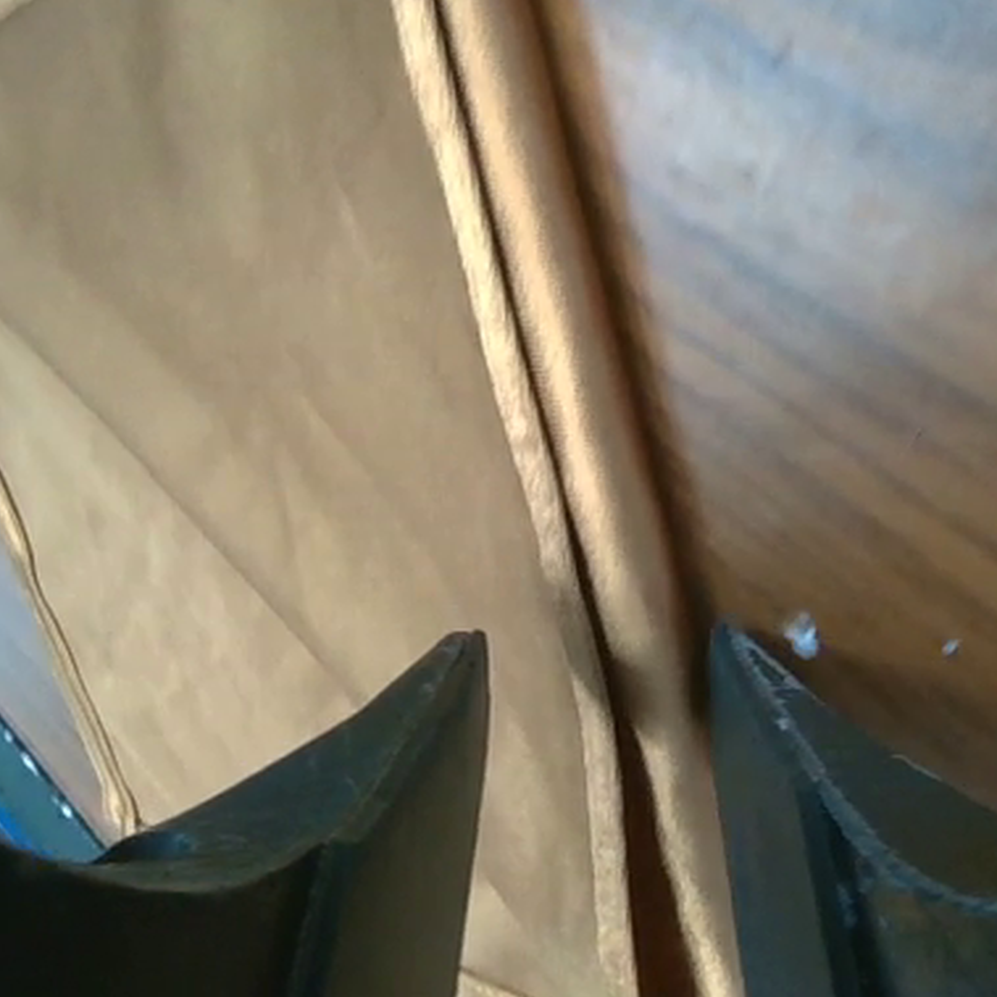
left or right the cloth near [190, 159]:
left
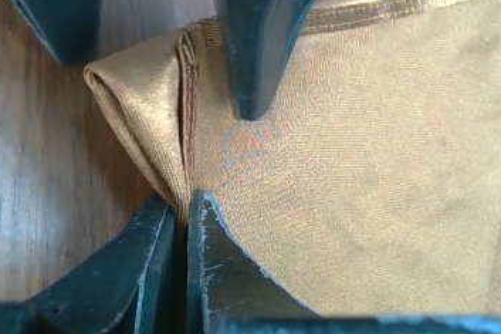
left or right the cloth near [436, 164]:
right
